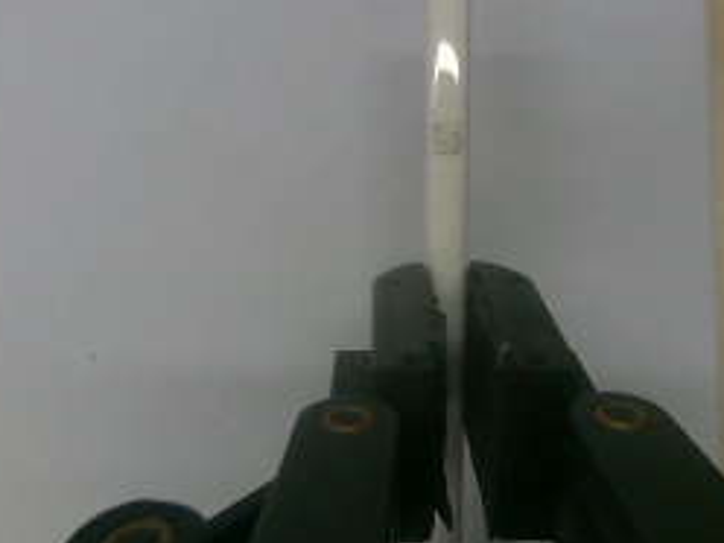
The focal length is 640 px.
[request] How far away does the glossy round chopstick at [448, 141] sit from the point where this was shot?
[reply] It's roughly 9.1 centimetres from the lens.
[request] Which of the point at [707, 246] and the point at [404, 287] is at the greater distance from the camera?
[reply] The point at [707, 246] lies farther out.
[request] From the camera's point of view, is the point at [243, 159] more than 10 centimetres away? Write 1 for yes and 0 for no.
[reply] 1
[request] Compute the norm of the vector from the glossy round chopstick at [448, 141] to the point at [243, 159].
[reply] 6.0 centimetres or so.
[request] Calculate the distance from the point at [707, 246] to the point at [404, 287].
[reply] Approximately 7.3 centimetres.
